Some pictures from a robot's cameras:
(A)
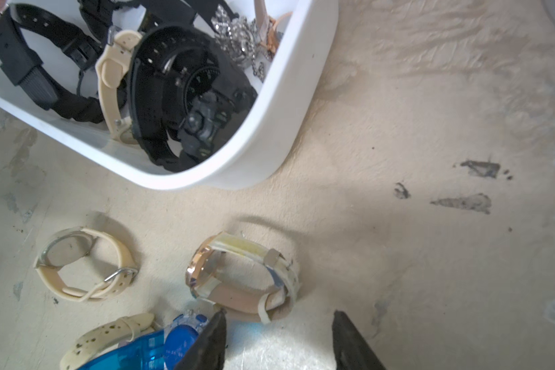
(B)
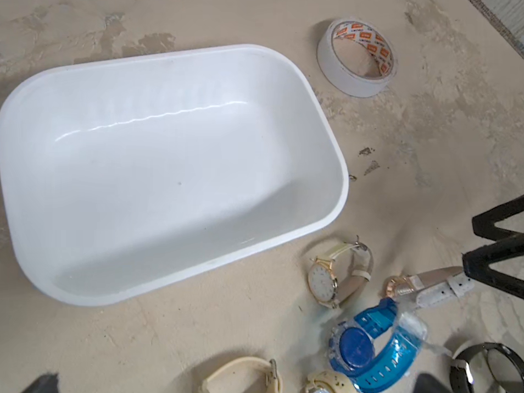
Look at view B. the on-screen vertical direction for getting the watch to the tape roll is up
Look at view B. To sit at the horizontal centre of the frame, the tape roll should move left.
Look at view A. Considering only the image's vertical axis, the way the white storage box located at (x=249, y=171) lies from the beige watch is up.
